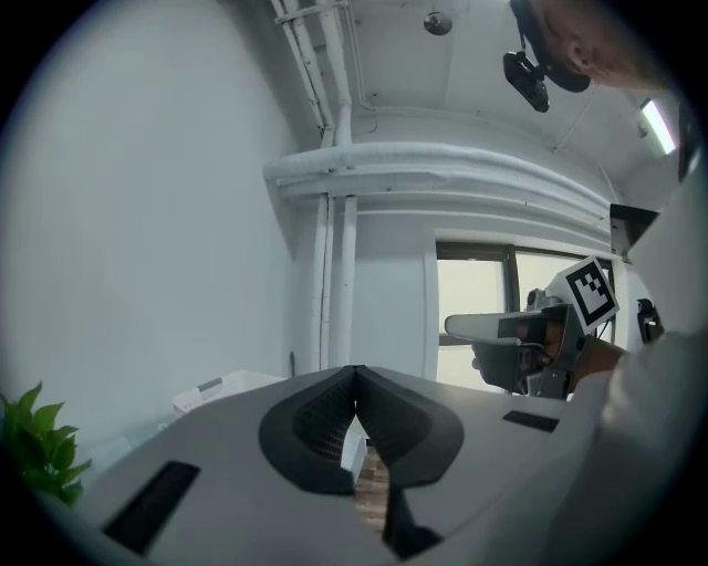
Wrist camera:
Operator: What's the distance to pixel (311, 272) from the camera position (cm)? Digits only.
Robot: 130.5
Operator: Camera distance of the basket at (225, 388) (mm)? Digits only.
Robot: 344
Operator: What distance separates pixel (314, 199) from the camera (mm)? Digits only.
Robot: 1243
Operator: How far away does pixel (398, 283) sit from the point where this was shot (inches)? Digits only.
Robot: 47.6
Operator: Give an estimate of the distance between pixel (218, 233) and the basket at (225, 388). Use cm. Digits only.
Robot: 65.6
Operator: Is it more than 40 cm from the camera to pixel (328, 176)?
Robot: yes
